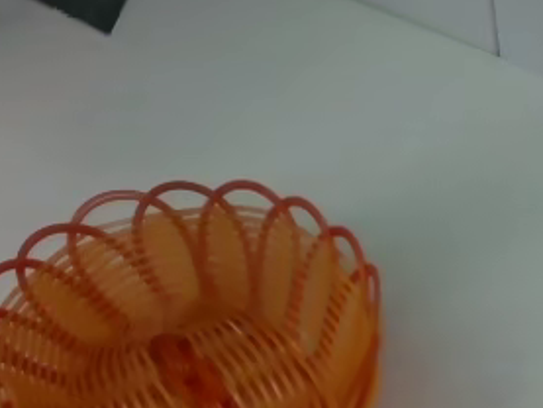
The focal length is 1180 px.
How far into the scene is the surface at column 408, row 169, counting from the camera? Approximately 550 mm
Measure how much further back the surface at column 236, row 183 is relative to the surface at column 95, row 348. Approximately 80 mm
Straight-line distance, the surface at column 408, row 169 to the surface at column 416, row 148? Approximately 19 mm
